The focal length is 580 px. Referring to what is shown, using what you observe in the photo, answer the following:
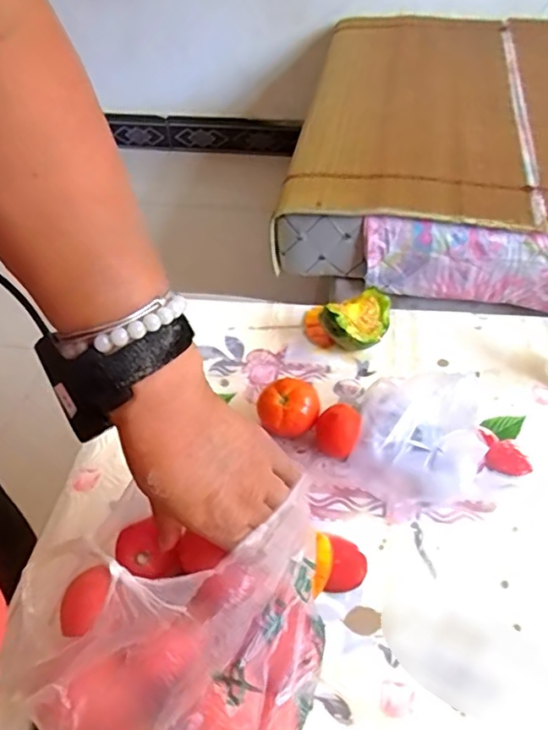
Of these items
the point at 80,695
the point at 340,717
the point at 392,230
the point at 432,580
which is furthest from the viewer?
the point at 392,230

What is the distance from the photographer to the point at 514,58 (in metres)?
1.379

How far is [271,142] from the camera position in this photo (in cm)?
193.8

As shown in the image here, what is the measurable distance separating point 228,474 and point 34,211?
7.11 inches

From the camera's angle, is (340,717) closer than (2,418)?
Yes

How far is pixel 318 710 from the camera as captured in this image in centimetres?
41.6

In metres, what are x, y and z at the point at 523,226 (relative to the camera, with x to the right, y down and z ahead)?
(0.385, -0.213, 0.890)

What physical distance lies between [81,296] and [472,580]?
0.380 metres

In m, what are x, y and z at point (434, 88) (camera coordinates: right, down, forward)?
(0.343, -0.592, 1.236)

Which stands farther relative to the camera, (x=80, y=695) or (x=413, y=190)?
(x=413, y=190)

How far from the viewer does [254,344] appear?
67.9 centimetres

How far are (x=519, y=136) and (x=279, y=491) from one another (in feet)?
3.350

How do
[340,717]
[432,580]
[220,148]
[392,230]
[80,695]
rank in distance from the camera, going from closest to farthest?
[80,695], [340,717], [432,580], [392,230], [220,148]

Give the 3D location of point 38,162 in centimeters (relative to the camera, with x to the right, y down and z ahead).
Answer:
(-11.1, -9.5, 27.2)

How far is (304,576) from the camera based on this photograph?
1.352 ft

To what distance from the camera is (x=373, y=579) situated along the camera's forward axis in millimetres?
477

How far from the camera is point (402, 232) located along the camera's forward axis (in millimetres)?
944

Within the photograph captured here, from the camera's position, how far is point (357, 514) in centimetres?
51.6

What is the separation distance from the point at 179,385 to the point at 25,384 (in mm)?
1189

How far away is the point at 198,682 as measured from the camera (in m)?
0.335

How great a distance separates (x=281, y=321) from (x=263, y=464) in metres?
0.341

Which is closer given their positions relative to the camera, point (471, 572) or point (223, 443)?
point (223, 443)

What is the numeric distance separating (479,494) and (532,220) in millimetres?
561
